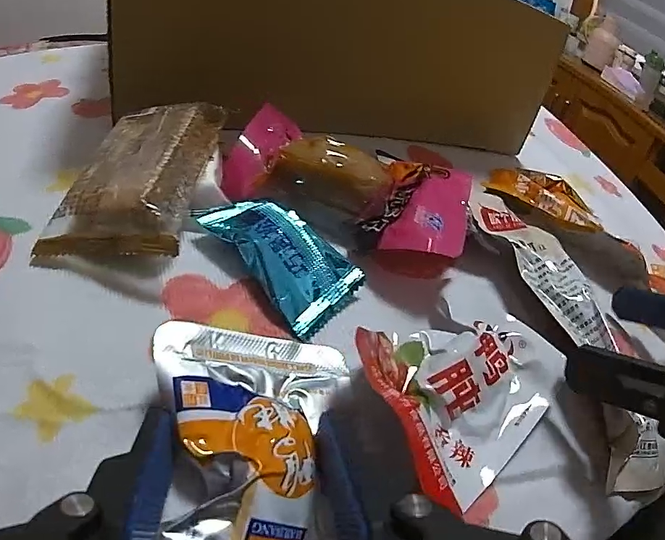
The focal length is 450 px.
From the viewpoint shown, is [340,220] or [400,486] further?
[340,220]

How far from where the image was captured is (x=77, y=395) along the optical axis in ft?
0.382

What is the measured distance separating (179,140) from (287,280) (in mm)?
77

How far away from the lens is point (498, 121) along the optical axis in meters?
0.309

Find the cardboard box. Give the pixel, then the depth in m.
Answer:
(326, 43), 0.230 m

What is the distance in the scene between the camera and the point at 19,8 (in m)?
1.373

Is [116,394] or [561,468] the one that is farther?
[561,468]

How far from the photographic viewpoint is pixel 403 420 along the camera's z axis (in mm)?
121

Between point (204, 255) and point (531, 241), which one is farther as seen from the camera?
point (531, 241)

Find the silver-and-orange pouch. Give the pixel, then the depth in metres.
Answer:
(245,456), 0.100 metres

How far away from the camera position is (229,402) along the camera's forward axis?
110 millimetres

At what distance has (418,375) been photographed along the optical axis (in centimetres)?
14.3

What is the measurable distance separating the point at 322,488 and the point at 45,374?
94 mm

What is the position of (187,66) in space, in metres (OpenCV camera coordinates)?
(-0.073, -0.113, 0.215)

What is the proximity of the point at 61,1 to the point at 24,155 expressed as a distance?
197.8 centimetres

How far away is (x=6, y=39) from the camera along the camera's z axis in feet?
4.718

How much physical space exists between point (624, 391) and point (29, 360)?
0.667 feet

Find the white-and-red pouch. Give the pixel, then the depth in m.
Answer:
(457, 405), 0.141 m

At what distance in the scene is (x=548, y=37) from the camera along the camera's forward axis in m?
0.261

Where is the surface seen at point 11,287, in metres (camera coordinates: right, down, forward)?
(-0.120, 0.005, 0.137)
